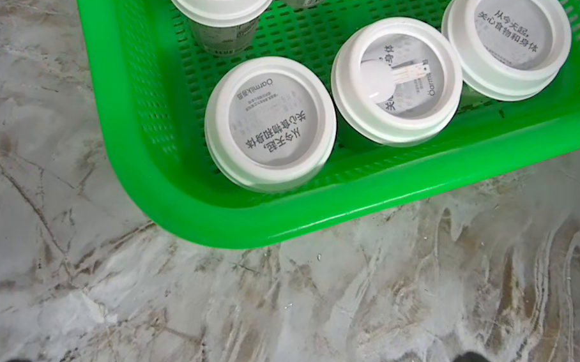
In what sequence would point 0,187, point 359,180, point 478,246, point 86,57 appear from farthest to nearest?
point 478,246 > point 86,57 > point 0,187 > point 359,180

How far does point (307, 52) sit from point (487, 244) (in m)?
0.18

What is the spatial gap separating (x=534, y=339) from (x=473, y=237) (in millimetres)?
68

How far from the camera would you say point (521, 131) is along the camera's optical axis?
0.23m

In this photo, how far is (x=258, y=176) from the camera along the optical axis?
0.22m

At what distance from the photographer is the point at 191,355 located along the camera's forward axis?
0.27 metres

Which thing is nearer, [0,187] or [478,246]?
[0,187]

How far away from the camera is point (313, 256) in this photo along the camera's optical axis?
0.30 metres

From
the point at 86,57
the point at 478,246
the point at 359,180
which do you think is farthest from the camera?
the point at 478,246

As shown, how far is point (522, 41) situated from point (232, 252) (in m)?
0.21

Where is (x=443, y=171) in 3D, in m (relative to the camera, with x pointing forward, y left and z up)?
(0.220, -0.073, 0.006)

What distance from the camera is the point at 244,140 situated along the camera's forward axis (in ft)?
0.75

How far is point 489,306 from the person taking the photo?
31.2 cm

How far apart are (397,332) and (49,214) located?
0.782 ft

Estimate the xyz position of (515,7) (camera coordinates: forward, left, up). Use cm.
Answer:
(26.3, -13.2, 9.8)

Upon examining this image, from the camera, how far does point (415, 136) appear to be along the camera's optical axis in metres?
0.24

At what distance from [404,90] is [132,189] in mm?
153

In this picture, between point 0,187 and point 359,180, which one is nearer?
point 359,180

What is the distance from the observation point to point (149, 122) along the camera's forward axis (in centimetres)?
22.9

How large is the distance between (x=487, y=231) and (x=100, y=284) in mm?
263

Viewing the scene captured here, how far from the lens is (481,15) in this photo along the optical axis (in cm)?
26.2

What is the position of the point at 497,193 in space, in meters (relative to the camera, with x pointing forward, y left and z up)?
(0.328, -0.145, -0.006)

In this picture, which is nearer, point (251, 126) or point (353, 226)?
point (251, 126)
